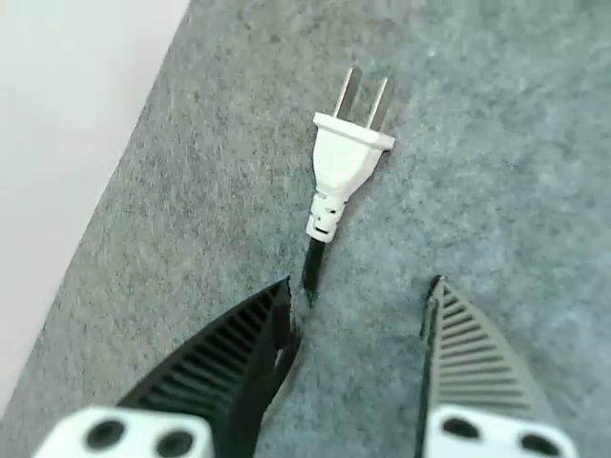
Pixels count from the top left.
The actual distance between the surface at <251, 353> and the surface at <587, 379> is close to 76 mm.
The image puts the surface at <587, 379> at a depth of 96 mm.
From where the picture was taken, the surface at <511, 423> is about 75 mm away.
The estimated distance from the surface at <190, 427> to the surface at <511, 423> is 56 mm.
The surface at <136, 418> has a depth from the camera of 76 mm.
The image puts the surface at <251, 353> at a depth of 100 mm.
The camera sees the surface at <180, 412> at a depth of 82 mm.
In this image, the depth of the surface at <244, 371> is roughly 95 mm.
